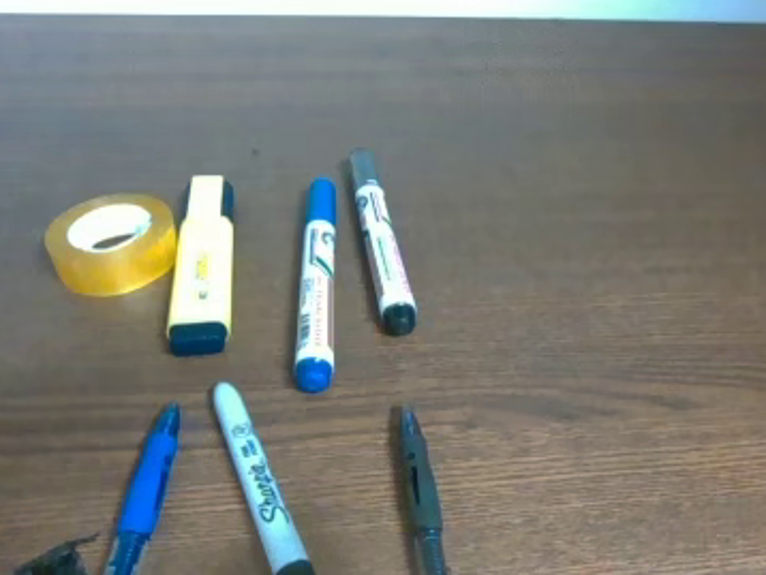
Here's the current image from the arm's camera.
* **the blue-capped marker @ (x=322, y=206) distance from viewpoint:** 14.0 inches
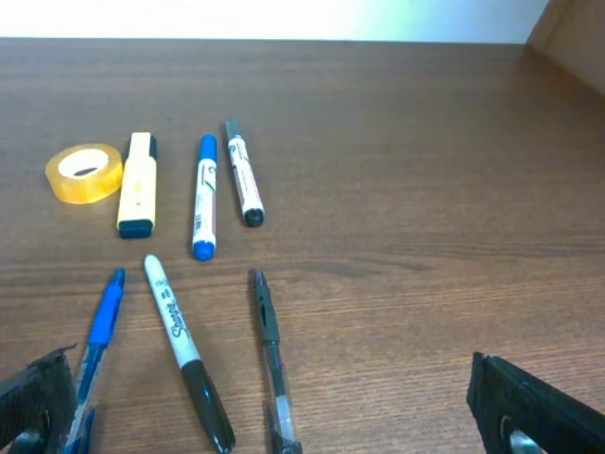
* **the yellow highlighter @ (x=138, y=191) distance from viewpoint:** 12.2 inches
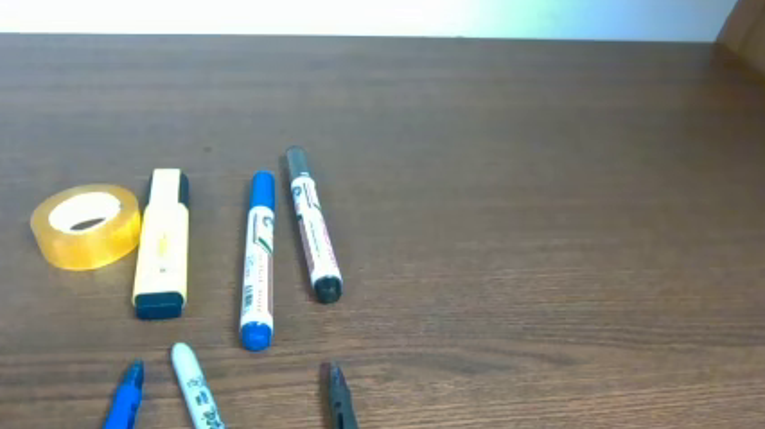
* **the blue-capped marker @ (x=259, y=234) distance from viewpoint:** 13.0 inches
